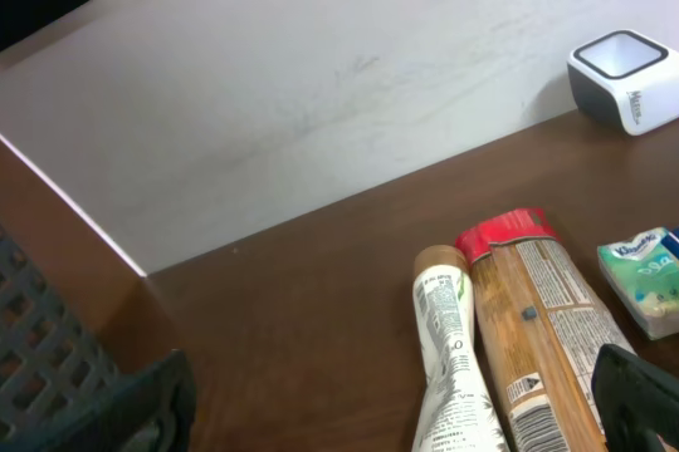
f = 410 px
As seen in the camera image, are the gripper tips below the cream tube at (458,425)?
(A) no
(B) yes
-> (A)
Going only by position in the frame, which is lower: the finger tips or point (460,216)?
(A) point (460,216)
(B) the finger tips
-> (B)
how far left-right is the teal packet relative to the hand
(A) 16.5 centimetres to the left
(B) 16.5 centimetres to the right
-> (B)
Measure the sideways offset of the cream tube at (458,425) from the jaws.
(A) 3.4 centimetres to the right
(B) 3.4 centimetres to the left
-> (A)
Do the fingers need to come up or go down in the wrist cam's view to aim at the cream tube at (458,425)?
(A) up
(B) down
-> (B)
